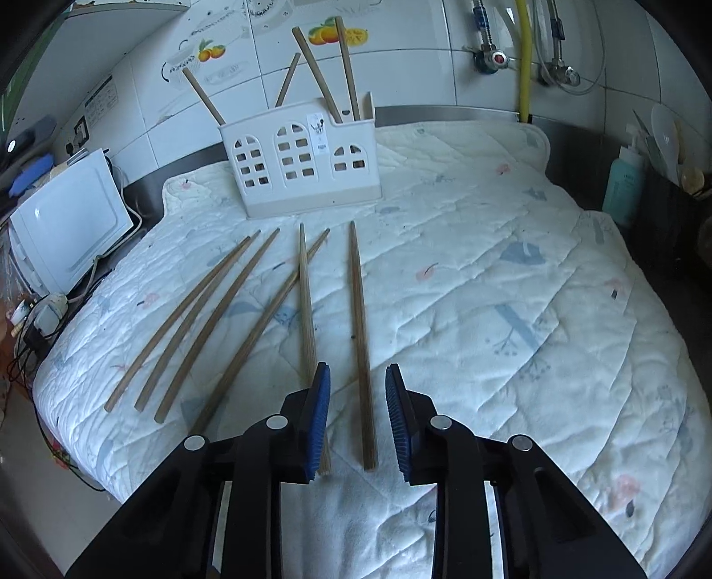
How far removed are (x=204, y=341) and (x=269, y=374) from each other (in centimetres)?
7.2

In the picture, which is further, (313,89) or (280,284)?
(313,89)

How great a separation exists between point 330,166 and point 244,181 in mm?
120

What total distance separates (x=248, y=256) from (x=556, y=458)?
12.19 inches

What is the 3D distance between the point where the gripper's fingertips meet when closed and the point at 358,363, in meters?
0.030

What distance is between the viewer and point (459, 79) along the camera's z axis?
31.8 centimetres

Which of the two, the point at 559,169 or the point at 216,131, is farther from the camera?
the point at 216,131

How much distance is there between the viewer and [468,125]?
1.132 feet

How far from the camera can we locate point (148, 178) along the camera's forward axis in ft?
1.610

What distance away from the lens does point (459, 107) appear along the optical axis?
1.123 ft

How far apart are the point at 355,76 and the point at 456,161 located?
22.6 centimetres

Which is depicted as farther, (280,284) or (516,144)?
(516,144)

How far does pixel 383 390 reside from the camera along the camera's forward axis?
0.144 meters

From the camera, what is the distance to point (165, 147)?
0.444 metres

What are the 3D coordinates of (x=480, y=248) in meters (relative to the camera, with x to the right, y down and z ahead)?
(0.114, -0.050, 0.227)

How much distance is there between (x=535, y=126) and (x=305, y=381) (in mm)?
505

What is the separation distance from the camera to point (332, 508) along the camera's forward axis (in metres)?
0.100

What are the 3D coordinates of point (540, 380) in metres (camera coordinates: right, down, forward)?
(0.107, 0.045, 0.127)

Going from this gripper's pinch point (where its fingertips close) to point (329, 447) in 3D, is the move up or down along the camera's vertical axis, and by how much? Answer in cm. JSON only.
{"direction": "down", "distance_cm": 3.6}

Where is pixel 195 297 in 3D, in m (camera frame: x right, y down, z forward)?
(-0.156, -0.006, 0.236)

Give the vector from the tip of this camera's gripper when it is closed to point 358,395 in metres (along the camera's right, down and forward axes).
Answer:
(0.001, 0.014, 0.014)

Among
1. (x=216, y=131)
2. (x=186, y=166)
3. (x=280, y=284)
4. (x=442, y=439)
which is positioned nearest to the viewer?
(x=442, y=439)

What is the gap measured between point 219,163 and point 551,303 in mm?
569

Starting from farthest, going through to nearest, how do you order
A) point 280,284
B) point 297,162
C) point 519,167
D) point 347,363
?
1. point 519,167
2. point 297,162
3. point 280,284
4. point 347,363

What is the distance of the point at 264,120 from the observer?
0.254 metres

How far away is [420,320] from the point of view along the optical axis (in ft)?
0.585

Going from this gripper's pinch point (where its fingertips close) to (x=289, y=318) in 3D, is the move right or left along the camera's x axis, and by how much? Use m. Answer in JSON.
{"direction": "left", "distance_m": 0.050}
